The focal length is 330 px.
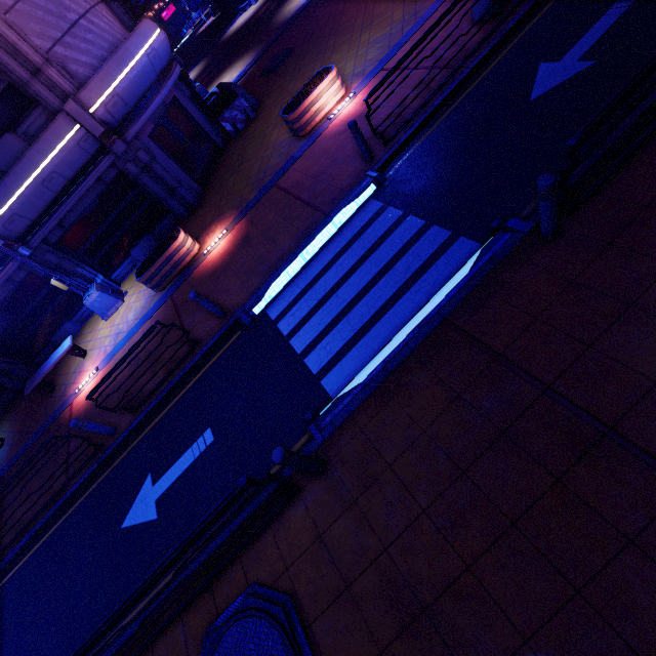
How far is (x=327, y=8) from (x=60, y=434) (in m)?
22.6

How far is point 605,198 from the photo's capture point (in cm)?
480

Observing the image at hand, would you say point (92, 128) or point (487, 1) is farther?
point (92, 128)

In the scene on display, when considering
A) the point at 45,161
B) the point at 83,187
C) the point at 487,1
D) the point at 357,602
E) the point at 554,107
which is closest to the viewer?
the point at 357,602

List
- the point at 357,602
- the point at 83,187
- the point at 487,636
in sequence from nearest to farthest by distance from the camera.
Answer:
the point at 487,636 → the point at 357,602 → the point at 83,187

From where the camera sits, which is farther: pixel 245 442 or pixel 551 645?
pixel 245 442

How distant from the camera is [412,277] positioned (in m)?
6.23

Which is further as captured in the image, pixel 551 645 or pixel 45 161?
pixel 45 161

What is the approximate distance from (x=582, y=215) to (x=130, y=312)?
13.2 meters

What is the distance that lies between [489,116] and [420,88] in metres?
2.61

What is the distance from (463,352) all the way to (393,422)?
1.48 meters

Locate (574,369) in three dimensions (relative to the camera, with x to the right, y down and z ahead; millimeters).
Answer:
(3021, 509, 4020)

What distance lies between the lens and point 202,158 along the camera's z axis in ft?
46.8

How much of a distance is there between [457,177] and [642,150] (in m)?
2.81

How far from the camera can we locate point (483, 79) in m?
7.88

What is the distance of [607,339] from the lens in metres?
3.98

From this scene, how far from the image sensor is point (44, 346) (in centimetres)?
1387

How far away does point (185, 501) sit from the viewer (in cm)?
661

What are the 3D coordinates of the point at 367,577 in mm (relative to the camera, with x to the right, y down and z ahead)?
(499, 3157, 4148)

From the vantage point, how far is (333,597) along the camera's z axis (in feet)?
13.9

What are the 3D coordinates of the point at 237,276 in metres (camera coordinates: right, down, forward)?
(-2.56, -1.46, 9.26)

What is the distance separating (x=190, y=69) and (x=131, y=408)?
121ft

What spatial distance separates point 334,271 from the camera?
24.5ft
